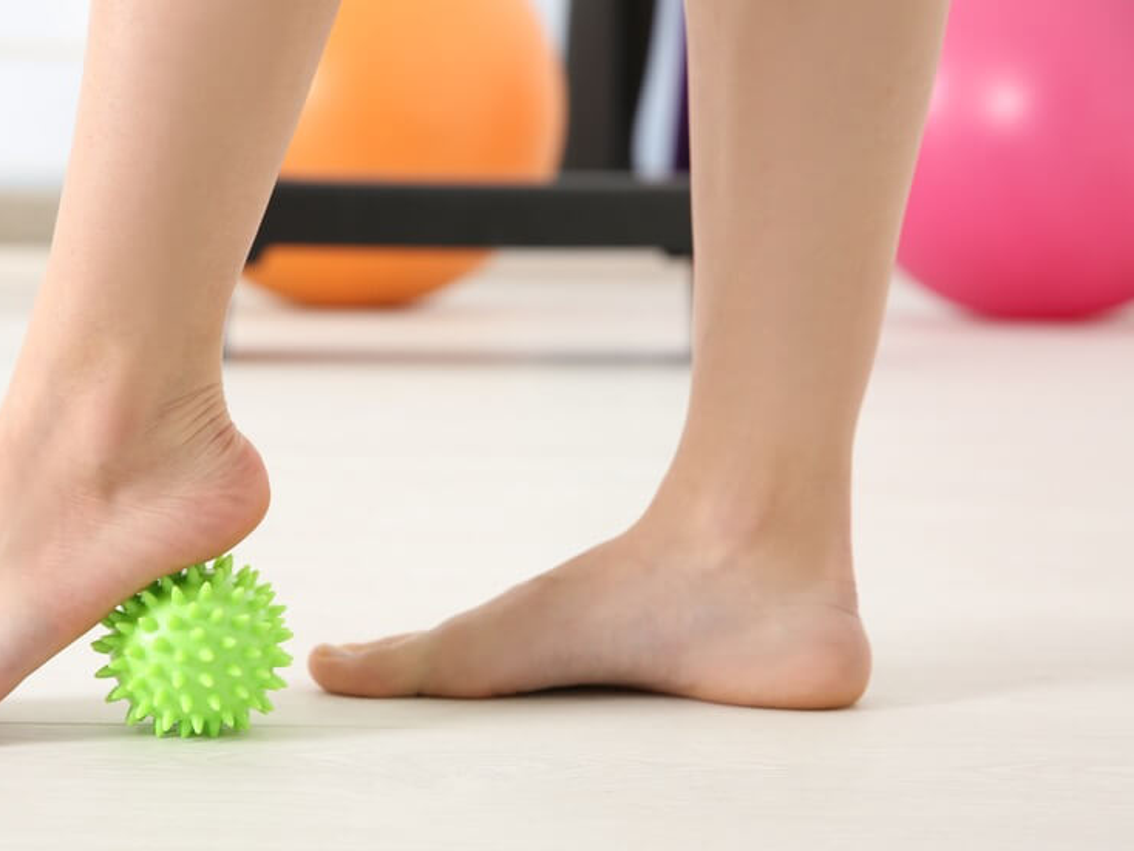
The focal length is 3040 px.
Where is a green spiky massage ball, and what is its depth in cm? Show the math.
Pixel: (196, 649)
Endpoints: (110, 692), (285, 610)
Span in the image = √((285 - 110)² + (692 - 610)²) = 193 px
Physical span ≈ 8.1 cm
Distance = focal length · physical span / span in the image = 3040 · 8.1 / 193 = 127.6 cm
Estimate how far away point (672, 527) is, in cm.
139.4
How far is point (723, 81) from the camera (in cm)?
135.3
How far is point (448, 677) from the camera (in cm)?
136.8
